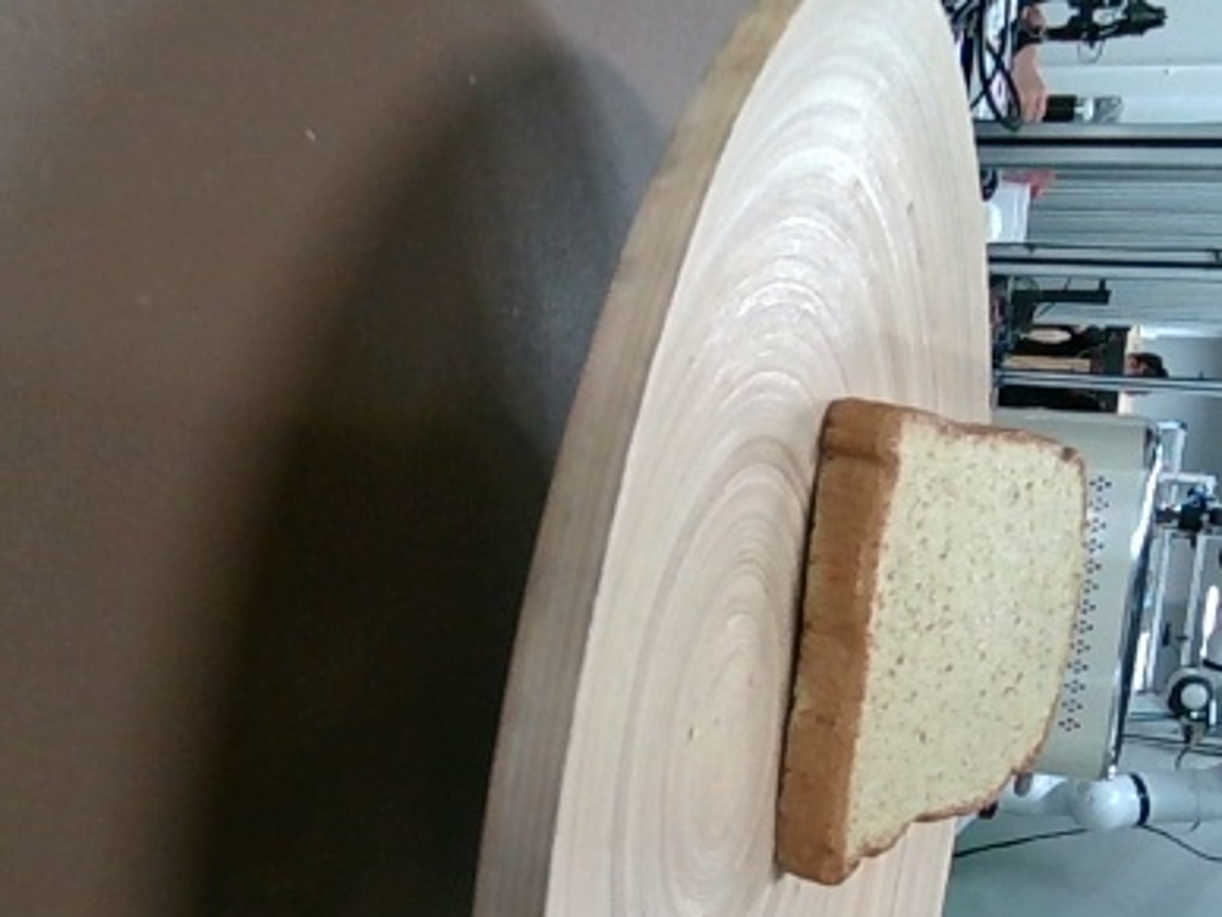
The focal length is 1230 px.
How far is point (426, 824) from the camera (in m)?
0.216
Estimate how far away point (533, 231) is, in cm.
23.5
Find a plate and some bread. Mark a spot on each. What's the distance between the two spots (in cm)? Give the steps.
Plate: at (735, 493), depth ≈ 21.7 cm
Bread: at (943, 641), depth ≈ 27.6 cm
Difference across the image ≈ 6.1 cm
Depth difference = 27.6 - 21.7 = 5.9 cm
Total distance = √(difference across the image² + depth difference²) = √(6.1² + 5.9²) = 8.5 cm
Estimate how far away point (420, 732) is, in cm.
20.9
